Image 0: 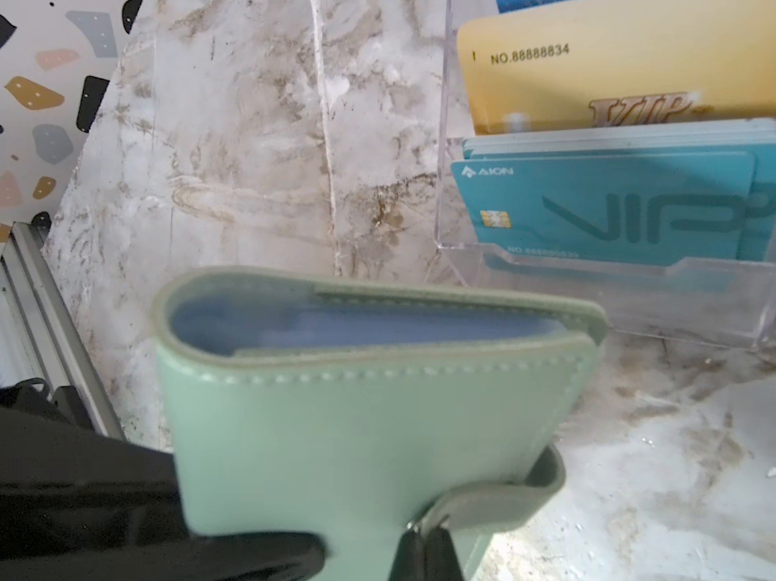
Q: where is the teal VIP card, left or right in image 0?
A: Right
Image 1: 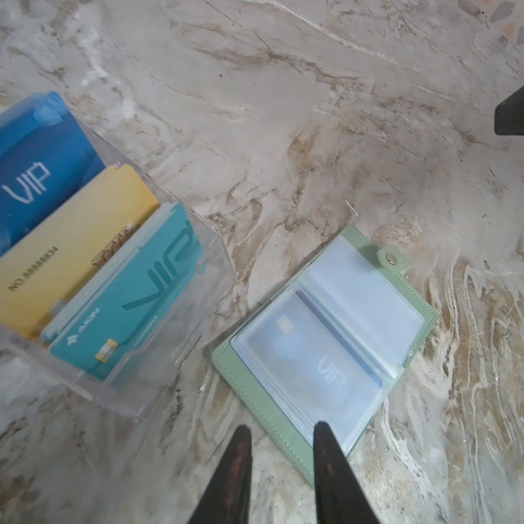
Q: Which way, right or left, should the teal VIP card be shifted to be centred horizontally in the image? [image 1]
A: Right
